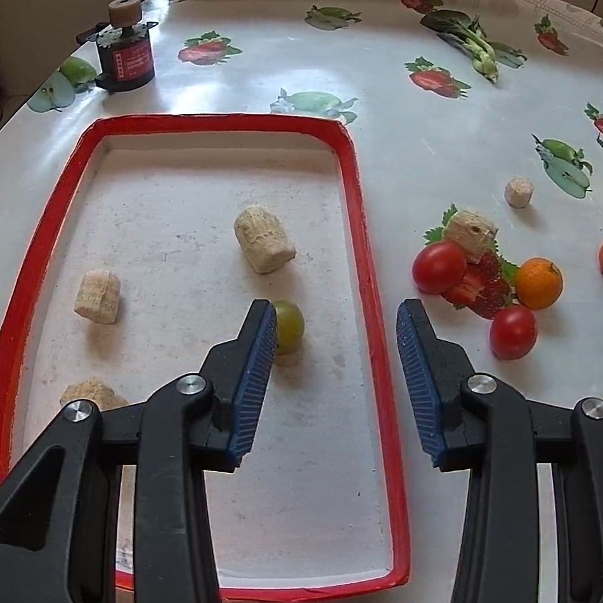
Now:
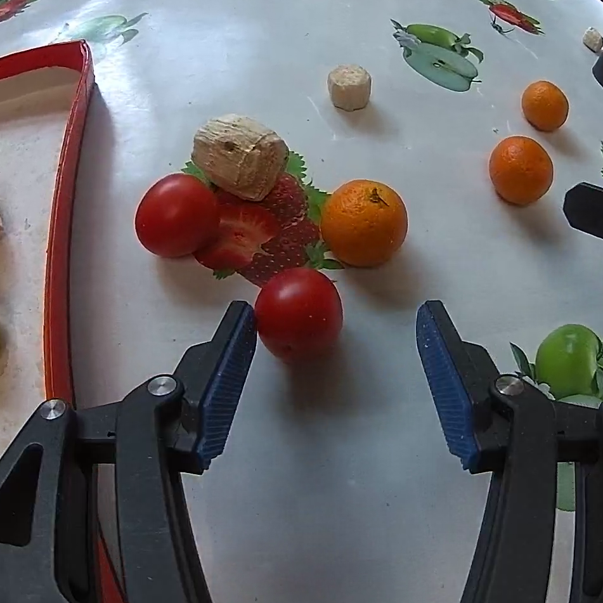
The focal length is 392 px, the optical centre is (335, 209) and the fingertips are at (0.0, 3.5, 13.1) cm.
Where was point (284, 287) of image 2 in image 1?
[513, 314]
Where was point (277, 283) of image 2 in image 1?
[508, 312]
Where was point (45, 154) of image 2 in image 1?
[312, 206]
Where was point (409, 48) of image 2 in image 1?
[547, 161]
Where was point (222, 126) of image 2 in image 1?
[469, 215]
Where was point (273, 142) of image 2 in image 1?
[496, 229]
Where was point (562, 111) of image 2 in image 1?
out of view
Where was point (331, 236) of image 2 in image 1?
[524, 290]
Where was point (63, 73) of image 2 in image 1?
[314, 141]
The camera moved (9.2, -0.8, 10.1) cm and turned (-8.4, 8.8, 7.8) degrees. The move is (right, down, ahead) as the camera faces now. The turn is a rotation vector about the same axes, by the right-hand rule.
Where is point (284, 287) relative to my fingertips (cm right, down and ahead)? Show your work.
Same point in image 1: (513, 314)
Lens distortion: too large to triangulate
Depth ≈ 12.4 cm
Right of the camera = (x − centre x) × depth ÷ focal length = (284 − 335) × 12.4 ÷ 392 = -1.6 cm
Down from the camera = (y − centre y) × depth ÷ focal length = (287 − 209) × 12.4 ÷ 392 = 2.5 cm
Offset = (right, down, depth) − fingertips = (-1.6, 2.5, 12.4) − (0.0, 3.5, 13.1) = (-1.6, -1.0, -0.7) cm
Between the fingers? maybe
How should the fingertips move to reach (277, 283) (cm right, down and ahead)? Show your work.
Same point in image 1: (508, 312)
Lens distortion: too large to triangulate
Depth ≈ 12.6 cm
Right of the camera = (x − centre x) × depth ÷ focal length = (277 − 335) × 12.6 ÷ 392 = -1.9 cm
Down from the camera = (y − centre y) × depth ÷ focal length = (283 − 209) × 12.6 ÷ 392 = 2.4 cm
Offset = (right, down, depth) − fingertips = (-1.9, 2.4, 12.6) − (0.0, 3.5, 13.1) = (-1.9, -1.1, -0.5) cm
Between the fingers? maybe
